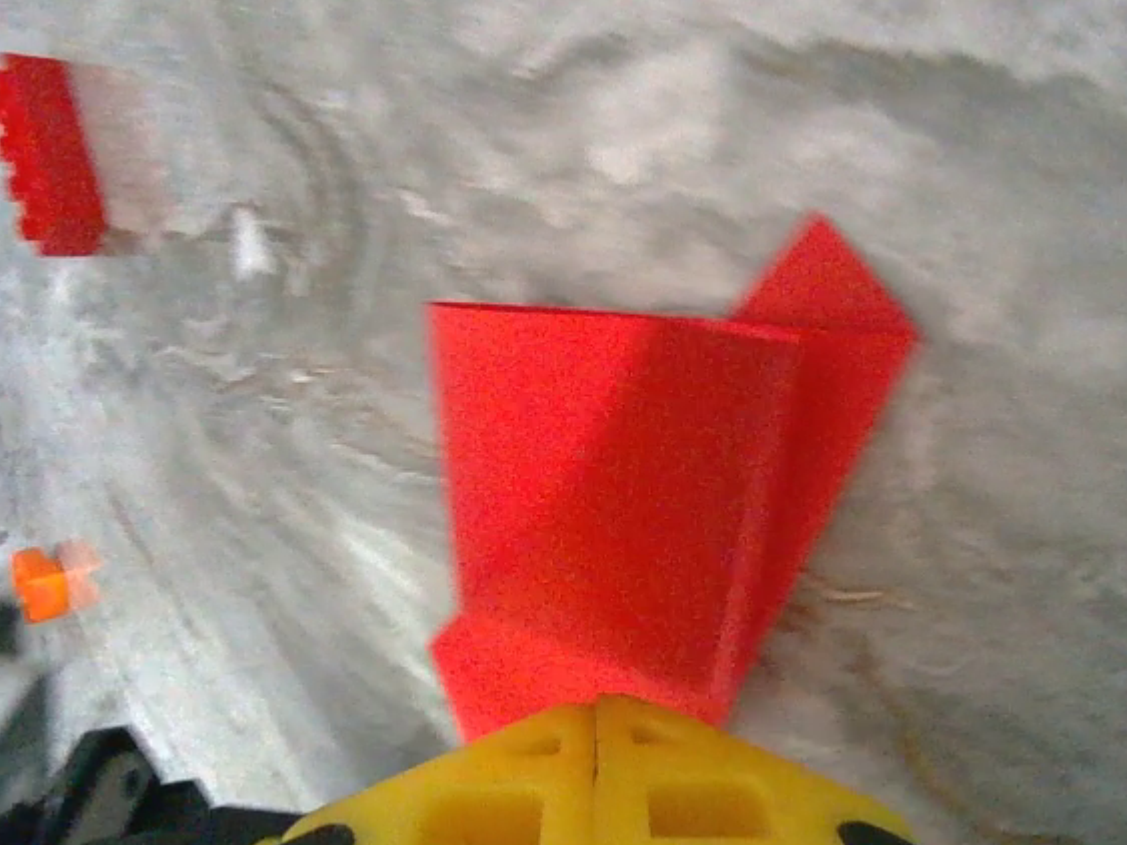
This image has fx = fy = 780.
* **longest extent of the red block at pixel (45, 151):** 2.8 inches
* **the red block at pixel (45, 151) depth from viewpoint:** 10.7 inches
